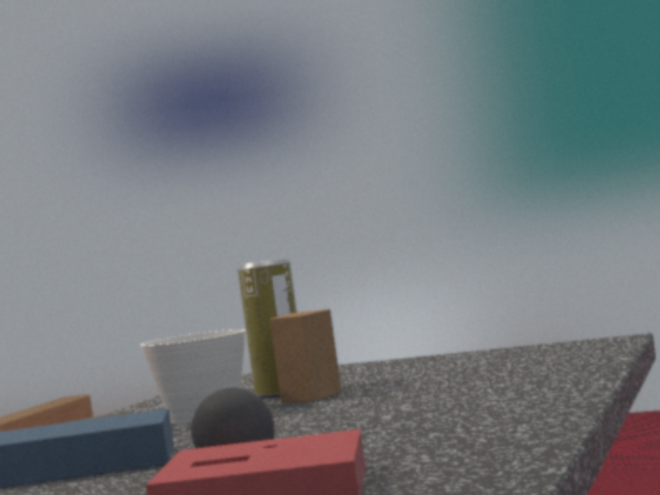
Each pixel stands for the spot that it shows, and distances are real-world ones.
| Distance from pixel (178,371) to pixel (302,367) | 12 cm |
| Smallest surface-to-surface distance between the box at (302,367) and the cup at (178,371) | 3 cm |
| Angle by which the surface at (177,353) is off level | 79 degrees |
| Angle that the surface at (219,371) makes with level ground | 77 degrees |
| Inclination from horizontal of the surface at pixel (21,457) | 90 degrees |
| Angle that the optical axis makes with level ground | 0 degrees |
